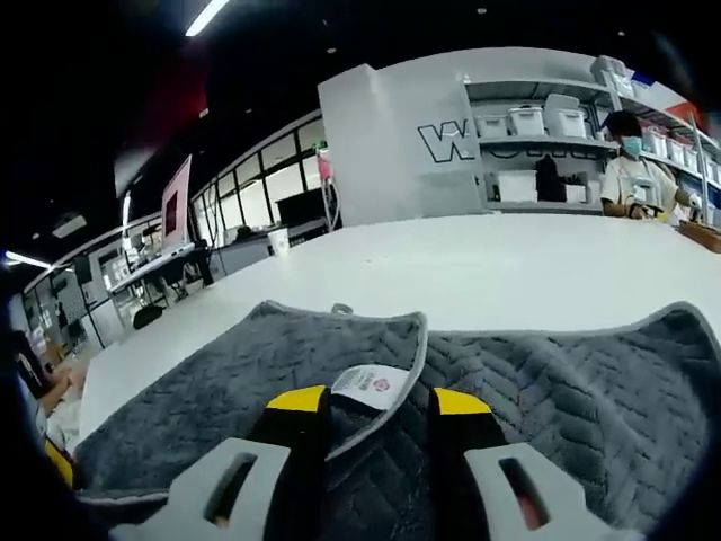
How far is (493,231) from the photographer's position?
0.542 m

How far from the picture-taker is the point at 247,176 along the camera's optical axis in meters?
4.090

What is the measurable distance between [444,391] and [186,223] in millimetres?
647

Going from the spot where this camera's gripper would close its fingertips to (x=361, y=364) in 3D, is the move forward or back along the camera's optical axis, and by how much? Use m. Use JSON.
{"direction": "forward", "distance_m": 0.032}

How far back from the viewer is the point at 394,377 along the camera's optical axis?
0.429ft

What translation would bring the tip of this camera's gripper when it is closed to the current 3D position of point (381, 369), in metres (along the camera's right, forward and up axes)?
(-0.008, 0.012, 0.002)

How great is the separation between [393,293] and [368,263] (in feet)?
0.551

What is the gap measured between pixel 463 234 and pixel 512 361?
1.532 feet

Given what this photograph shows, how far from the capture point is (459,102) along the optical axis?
1.918 metres

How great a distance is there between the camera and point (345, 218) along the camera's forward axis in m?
2.766

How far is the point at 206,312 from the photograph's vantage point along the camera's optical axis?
362mm

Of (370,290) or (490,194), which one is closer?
(370,290)

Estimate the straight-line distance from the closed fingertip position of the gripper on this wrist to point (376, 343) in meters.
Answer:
0.055

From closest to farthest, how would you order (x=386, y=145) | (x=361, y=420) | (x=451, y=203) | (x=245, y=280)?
1. (x=361, y=420)
2. (x=245, y=280)
3. (x=451, y=203)
4. (x=386, y=145)

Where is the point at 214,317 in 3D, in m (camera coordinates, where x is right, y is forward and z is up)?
(-0.271, 0.331, -0.058)

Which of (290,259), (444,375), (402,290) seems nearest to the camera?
(444,375)

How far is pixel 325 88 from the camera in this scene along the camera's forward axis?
7.130 feet

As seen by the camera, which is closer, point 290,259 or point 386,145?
point 290,259

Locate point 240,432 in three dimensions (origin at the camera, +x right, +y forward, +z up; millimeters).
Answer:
(-84, 109, -93)

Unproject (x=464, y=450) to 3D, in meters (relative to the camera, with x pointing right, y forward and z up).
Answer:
(0.028, 0.058, -0.053)

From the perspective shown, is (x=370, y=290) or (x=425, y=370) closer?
(x=425, y=370)

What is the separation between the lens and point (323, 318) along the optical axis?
0.237m

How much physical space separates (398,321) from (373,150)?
2.609 metres

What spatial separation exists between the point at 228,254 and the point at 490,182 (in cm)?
294.7

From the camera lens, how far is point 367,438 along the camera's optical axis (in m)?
0.109

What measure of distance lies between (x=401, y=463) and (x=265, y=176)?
4866 millimetres

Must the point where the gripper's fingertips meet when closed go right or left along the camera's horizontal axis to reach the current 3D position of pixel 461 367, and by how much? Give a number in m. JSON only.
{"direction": "right", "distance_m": 0.047}
